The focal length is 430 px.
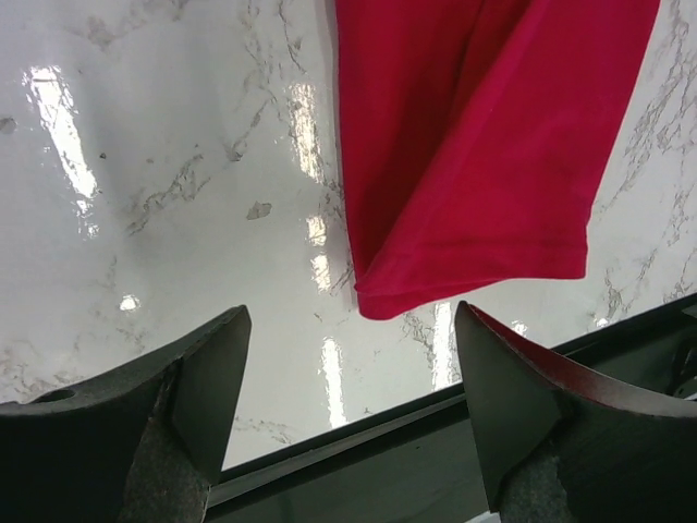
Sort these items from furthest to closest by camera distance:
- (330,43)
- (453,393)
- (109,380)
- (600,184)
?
1. (453,393)
2. (600,184)
3. (330,43)
4. (109,380)

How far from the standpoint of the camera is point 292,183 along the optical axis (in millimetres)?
178

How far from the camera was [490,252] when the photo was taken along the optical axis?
22.6cm

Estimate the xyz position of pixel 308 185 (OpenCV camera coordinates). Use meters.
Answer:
(-0.019, -0.033, 0.182)

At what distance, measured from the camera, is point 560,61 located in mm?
197

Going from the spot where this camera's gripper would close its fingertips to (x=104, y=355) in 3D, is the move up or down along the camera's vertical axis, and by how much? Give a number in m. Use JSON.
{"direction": "down", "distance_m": 0.020}

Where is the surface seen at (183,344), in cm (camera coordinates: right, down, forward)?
(-4.2, 2.0, 10.5)

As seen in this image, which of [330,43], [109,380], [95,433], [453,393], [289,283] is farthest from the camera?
[453,393]

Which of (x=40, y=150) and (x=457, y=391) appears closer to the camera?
(x=40, y=150)

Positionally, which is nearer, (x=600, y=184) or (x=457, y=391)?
(x=600, y=184)

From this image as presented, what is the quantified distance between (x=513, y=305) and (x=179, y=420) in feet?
0.728

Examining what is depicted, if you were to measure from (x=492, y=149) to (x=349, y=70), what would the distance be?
8.0 cm

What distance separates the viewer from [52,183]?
14.5cm

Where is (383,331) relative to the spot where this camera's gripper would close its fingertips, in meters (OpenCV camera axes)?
(0.017, 0.018, 0.082)

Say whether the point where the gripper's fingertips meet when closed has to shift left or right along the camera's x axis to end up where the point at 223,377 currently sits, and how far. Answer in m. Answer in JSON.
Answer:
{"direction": "left", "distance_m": 0.035}

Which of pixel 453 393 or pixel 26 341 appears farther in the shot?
pixel 453 393

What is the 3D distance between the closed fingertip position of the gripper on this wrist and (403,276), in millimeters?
58

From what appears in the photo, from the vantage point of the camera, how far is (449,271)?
213 mm

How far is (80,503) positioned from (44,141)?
0.124 meters

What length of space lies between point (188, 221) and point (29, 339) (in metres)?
0.075

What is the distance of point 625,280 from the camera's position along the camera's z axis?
0.302m

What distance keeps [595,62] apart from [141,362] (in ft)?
0.764

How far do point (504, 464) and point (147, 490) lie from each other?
77 mm

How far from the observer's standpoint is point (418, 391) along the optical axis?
263mm

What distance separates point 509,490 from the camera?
0.320 ft

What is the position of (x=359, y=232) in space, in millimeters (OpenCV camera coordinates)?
(2, -14, 194)

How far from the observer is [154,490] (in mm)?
79
